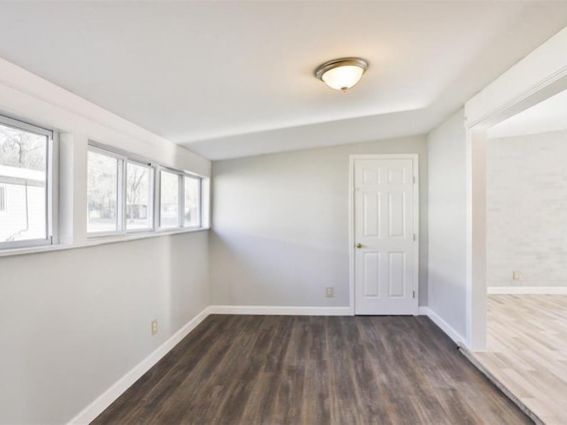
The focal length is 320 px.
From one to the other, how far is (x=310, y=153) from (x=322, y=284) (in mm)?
1817

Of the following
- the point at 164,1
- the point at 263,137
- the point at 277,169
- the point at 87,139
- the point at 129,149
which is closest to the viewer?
the point at 164,1

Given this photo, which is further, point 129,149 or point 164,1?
point 129,149

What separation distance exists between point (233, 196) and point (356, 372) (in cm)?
273

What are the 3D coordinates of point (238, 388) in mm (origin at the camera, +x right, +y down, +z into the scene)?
(-357, 1386, 2552)

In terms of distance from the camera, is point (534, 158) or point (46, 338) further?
point (534, 158)

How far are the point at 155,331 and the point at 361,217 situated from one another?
285cm

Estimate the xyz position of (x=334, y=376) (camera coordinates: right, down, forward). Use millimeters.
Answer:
(432, 1379, 2726)

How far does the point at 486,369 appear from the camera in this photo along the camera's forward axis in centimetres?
270

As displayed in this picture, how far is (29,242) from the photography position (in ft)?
5.90

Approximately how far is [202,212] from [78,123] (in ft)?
8.31

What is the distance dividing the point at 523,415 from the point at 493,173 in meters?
4.15

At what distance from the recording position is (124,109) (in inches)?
90.6

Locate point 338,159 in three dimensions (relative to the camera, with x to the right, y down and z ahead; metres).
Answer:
(0.76, -0.73, 4.45)

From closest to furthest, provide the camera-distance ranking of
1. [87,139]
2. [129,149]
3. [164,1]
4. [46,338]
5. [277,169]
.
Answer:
[164,1]
[46,338]
[87,139]
[129,149]
[277,169]

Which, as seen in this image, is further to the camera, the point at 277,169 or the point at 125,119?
the point at 277,169

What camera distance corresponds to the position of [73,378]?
6.57 feet

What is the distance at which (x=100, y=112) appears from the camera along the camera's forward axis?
2232 millimetres

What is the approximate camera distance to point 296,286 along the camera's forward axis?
4466 mm

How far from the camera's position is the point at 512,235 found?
5293 mm

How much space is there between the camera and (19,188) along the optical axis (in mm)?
1761

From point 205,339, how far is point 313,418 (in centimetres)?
176

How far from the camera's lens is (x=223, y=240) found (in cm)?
454
